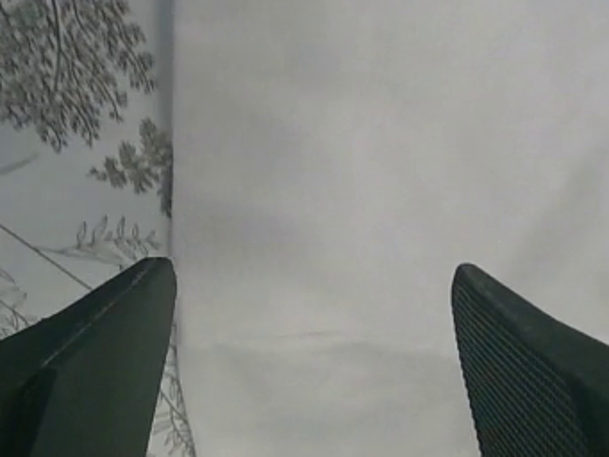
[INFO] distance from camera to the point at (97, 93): 17.0 cm
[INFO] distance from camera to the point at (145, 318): 13.0 cm
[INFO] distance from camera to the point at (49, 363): 8.9 cm
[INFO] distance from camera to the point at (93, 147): 17.8 cm
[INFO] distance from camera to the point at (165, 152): 18.4 cm
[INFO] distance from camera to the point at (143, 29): 16.3 cm
